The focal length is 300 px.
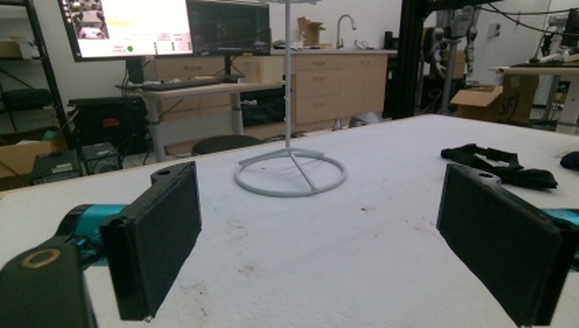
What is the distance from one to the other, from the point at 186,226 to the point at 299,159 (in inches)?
13.34

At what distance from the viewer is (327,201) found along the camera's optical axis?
29.6cm

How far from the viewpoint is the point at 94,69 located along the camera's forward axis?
2534mm

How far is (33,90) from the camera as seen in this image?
2214 millimetres

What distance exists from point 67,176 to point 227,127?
105.5 cm

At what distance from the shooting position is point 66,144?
2.19 meters

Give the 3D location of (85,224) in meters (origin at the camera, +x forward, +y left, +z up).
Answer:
(0.070, 0.049, -0.015)

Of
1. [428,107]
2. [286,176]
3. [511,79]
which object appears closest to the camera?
[286,176]

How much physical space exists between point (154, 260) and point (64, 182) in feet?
1.24

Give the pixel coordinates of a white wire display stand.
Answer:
(291, 172)

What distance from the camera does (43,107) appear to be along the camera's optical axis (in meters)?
2.26

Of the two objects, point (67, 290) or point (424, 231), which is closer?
point (67, 290)

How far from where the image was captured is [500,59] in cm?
441.8

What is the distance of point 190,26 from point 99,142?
1435 millimetres

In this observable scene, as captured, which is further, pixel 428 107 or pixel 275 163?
pixel 428 107

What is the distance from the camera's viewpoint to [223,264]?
0.685 ft

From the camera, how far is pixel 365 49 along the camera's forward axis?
3.27 m

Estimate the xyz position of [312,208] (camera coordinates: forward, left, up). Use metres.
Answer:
(0.285, -0.021, -0.043)
